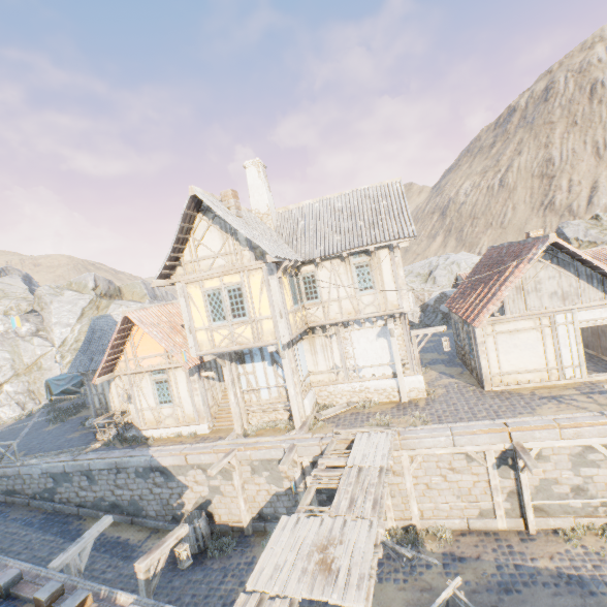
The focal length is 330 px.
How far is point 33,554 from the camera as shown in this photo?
1345 centimetres

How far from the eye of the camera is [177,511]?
563 inches

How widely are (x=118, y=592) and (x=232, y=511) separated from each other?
652 centimetres

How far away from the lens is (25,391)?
35.4 m

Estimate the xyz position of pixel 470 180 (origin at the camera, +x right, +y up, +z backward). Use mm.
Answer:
(38941, 28820, -75503)

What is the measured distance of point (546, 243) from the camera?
12.0 metres

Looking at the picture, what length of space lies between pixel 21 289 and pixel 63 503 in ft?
124

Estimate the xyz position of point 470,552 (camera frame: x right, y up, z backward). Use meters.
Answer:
(5.25, -7.83, -10.36)

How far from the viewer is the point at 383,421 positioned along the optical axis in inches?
500

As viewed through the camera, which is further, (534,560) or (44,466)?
(44,466)

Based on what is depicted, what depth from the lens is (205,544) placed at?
12970 millimetres

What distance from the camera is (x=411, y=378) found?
579 inches

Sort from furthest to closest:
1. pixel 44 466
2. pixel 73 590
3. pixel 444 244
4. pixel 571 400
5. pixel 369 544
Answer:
pixel 444 244 → pixel 44 466 → pixel 571 400 → pixel 73 590 → pixel 369 544

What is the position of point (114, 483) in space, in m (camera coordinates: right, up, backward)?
(-8.35, -7.95, -14.98)

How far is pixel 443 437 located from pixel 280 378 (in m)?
6.94

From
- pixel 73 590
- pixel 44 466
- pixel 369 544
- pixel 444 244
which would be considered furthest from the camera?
pixel 444 244

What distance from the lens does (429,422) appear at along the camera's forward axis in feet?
40.4

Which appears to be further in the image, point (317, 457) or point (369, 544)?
point (317, 457)

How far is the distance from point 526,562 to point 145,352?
16332mm

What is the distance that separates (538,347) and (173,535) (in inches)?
572

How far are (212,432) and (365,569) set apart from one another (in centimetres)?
1071

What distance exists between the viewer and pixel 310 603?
32.5ft

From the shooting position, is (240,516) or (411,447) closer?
(411,447)
